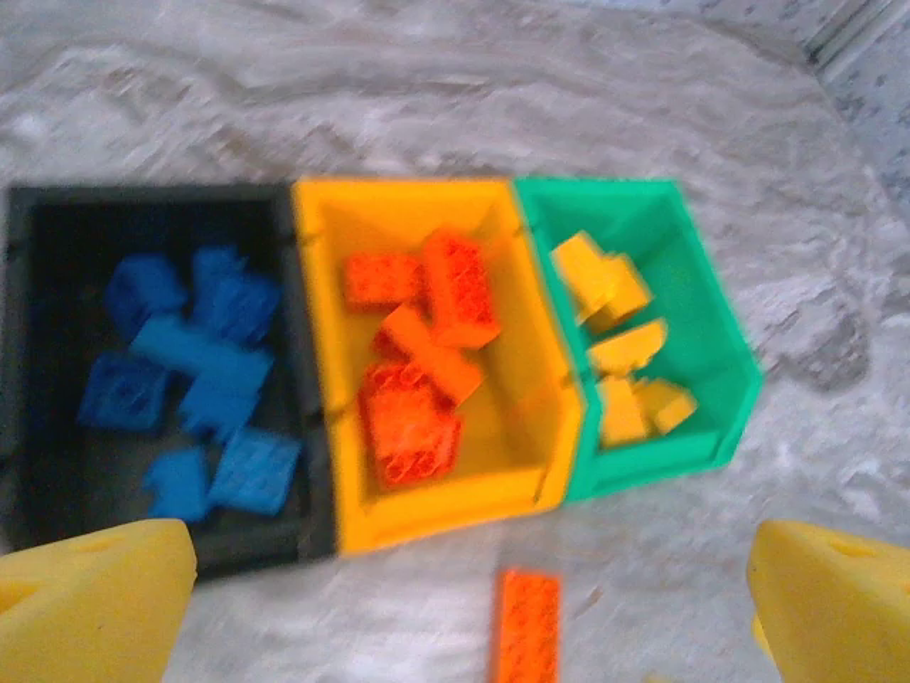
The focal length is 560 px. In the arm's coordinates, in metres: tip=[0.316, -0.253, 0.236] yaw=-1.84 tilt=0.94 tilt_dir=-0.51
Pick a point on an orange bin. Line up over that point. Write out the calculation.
Orange bin: pixel (441, 512)
Spot straight below the gripper: (339, 595)
Gap right in the image ≈ 0.043 m
Gap up in the image ≈ 0.037 m
Image right, in the arm's axes = (cos(yaw), sin(yaw)) = (cos(-1.84), sin(-1.84)) = (-0.266, -0.964)
Image up, in the arm's axes = (-sin(yaw), cos(yaw)) = (0.964, -0.266)
Move = gap right · image right + gap up · image up = 0.043 · (-0.266, -0.964) + 0.037 · (0.964, -0.266) = (0.024, -0.051) m
Goal = tip + move = (0.316, -0.253) + (0.024, -0.051) = (0.340, -0.304) m
Length of the move = √(0.024² + (-0.051)²) = 0.056 m
Lined up to begin with (within 0.02 m)? 0.056 ≥ 0.02, so no
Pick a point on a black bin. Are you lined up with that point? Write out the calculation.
Black bin: pixel (29, 356)
Spot straight below the gripper: (339, 595)
Gap right in the image ≈ -0.137 m
Gap up in the image ≈ 0.084 m
Image right, in the arm's axes = (cos(yaw), sin(yaw)) = (cos(-1.84), sin(-1.84)) = (-0.266, -0.964)
Image up, in the arm's axes = (-sin(yaw), cos(yaw)) = (0.964, -0.266)
Move = gap right · image right + gap up · image up = -0.137 · (-0.266, -0.964) + 0.084 · (0.964, -0.266) = (0.117, 0.110) m
Goal = tip + move = (0.316, -0.253) + (0.117, 0.110) = (0.433, -0.143) m
Length of the move = √(0.117² + 0.110²) = 0.161 m
Lined up (within 0.02 m)? 0.161 ≥ 0.02, so no
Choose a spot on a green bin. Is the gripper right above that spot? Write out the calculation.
Green bin: pixel (668, 456)
Spot straight below the gripper: (339, 595)
Gap right in the image ≈ 0.179 m
Gap up in the image ≈ 0.074 m
Image right, in the arm's axes = (cos(yaw), sin(yaw)) = (cos(-1.84), sin(-1.84)) = (-0.266, -0.964)
Image up, in the arm's axes = (-sin(yaw), cos(yaw)) = (0.964, -0.266)
Move = gap right · image right + gap up · image up = 0.179 · (-0.266, -0.964) + 0.074 · (0.964, -0.266) = (0.024, -0.192) m
Goal = tip + move = (0.316, -0.253) + (0.024, -0.192) = (0.340, -0.445) m
Length of the move = √(0.024² + (-0.192)²) = 0.193 m
Lined up (within 0.02 m)? 0.193 ≥ 0.02, so no
